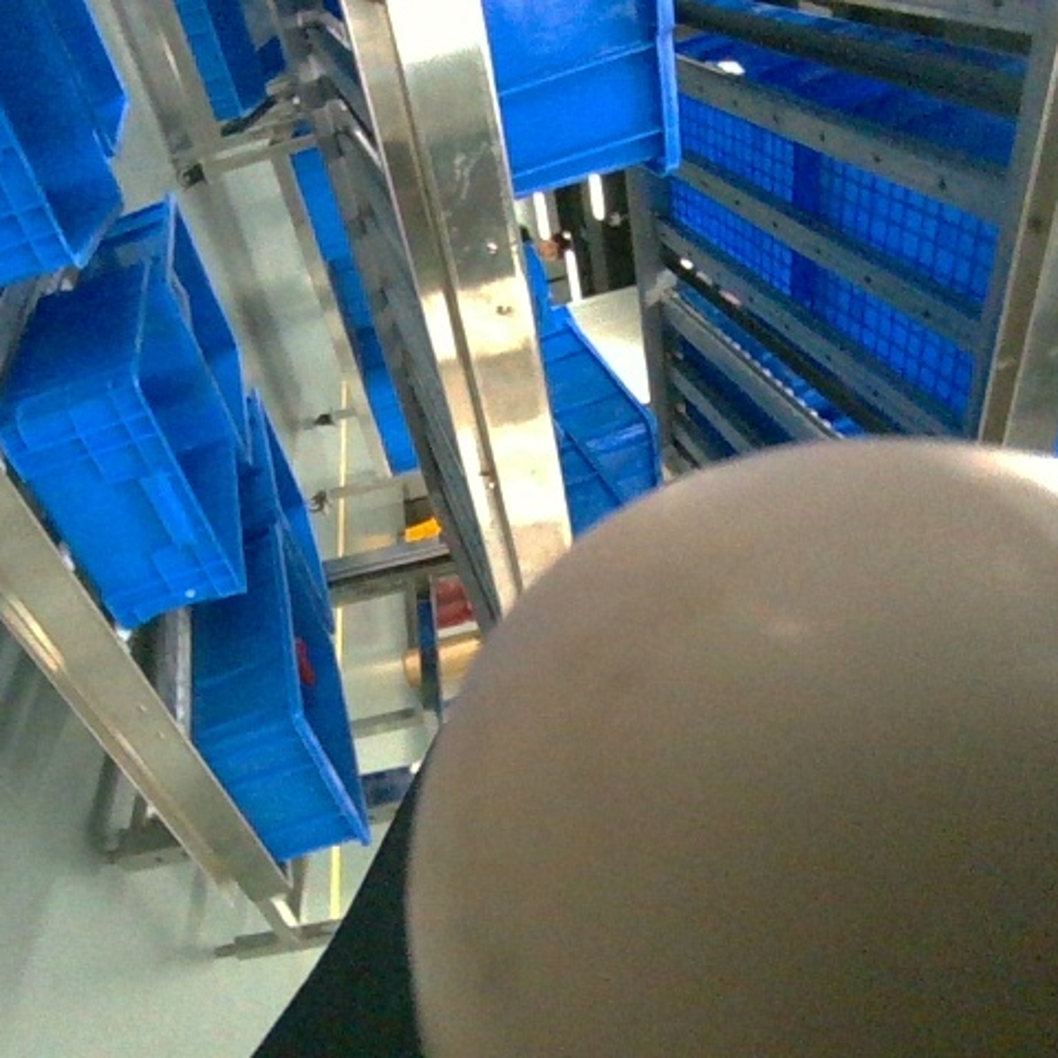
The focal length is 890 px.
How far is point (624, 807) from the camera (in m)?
0.074
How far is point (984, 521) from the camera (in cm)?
7.6
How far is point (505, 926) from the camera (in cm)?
7.7
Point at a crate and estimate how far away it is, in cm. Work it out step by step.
Location: (587, 76)
Edge pixels: (500, 99), (676, 71)
Size in pixels = √((676 - 500)² + (99 - 71)²) = 178 px
True size ≈ 14.7 cm
Distance from the camera = focal length × true size / size in pixels = 890 × 14.7 / 178 = 73.5 cm
